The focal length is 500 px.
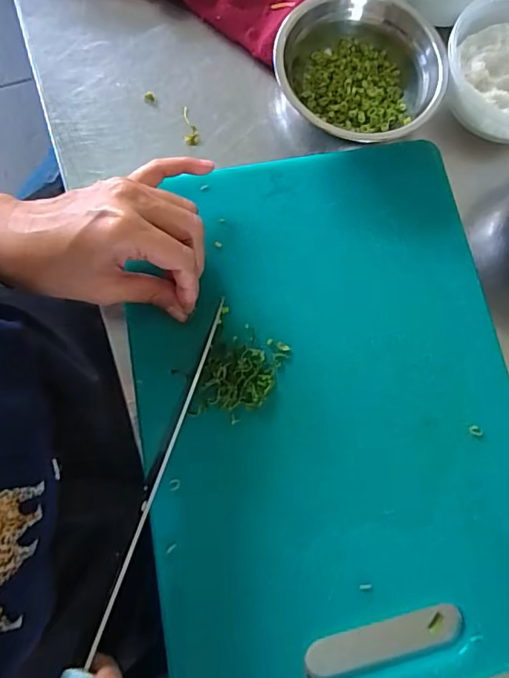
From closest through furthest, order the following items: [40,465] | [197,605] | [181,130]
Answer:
[40,465] < [197,605] < [181,130]

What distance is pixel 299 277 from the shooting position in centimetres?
35.5

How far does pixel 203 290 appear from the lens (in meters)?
0.349

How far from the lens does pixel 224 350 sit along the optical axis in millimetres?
343

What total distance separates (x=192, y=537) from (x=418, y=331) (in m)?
0.194

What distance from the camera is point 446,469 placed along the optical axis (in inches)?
13.33

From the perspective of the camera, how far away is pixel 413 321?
0.346 meters

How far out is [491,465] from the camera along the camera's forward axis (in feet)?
1.113

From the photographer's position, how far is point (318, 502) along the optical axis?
339mm

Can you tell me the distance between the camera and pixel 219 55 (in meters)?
0.381

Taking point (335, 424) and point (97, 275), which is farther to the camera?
point (335, 424)

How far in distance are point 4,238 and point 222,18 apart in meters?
0.243

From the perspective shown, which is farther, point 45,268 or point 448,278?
point 448,278

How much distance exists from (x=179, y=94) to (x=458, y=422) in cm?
31.8

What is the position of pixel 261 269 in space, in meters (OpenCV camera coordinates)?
(0.006, -0.052, 0.355)

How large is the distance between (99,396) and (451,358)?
0.259 metres

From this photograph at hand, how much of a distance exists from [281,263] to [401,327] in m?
0.095

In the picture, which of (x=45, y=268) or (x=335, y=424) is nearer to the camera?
(x=45, y=268)

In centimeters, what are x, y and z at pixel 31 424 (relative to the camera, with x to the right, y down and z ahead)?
(-11.3, 4.0, 28.4)

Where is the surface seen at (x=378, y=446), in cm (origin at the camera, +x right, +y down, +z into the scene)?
(8.3, 6.6, 33.9)

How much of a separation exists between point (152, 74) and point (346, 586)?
385 millimetres

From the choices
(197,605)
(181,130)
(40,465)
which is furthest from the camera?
(181,130)

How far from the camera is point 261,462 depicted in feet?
1.124
